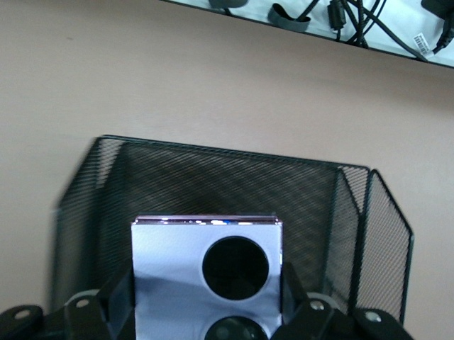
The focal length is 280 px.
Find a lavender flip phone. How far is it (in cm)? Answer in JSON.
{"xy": [207, 278], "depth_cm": 13.6}
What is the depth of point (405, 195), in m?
0.34
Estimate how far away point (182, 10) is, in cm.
29.1
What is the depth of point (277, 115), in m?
0.31
